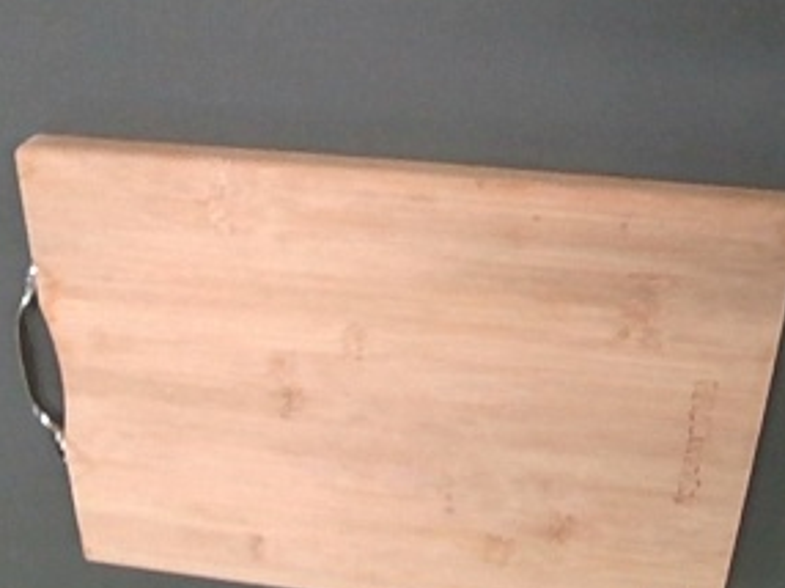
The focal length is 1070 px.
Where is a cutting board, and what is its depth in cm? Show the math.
Location: (435, 386)
Edges: (58, 358), (761, 416)
Span in the image = sqrt((761 - 58)**2 + (416 - 358)**2) = 705 px
True span ~ 32.4 cm
Depth = focal length * true span / span in the image = 1070 * 32.4 / 705 = 49.2 cm
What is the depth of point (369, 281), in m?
0.460
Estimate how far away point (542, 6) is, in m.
0.409
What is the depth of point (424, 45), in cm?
42.3
